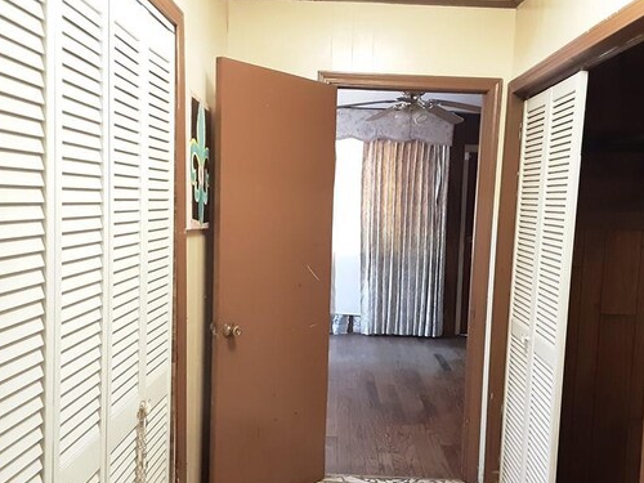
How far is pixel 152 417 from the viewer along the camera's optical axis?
1718mm

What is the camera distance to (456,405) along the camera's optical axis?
3.97 metres

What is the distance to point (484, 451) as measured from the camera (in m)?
2.79

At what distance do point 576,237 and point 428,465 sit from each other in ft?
4.47

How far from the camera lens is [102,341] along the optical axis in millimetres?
1343

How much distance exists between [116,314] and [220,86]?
107 centimetres

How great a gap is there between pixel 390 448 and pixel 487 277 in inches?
45.5

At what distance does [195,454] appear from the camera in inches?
91.3

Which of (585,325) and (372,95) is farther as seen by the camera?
(372,95)

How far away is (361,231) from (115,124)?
4492 mm

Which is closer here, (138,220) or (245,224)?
(138,220)

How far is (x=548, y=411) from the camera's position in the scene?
216cm

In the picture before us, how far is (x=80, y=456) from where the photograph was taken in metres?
1.23

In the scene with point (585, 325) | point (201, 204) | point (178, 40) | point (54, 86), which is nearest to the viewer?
point (54, 86)

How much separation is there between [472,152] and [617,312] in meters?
3.48

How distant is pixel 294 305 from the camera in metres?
2.55

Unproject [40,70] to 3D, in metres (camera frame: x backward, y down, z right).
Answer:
(-1.04, -0.29, -0.48)

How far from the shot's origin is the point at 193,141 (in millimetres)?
2102

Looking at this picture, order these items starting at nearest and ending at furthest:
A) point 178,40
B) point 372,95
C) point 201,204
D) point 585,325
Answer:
point 178,40 → point 201,204 → point 585,325 → point 372,95

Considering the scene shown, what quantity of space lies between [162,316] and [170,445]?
1.46ft

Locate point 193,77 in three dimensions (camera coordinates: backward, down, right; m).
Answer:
(-2.12, -0.57, -0.45)

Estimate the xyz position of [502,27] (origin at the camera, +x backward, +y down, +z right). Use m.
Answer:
(-2.70, -0.95, 0.81)

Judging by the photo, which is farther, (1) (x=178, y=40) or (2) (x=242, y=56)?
(2) (x=242, y=56)
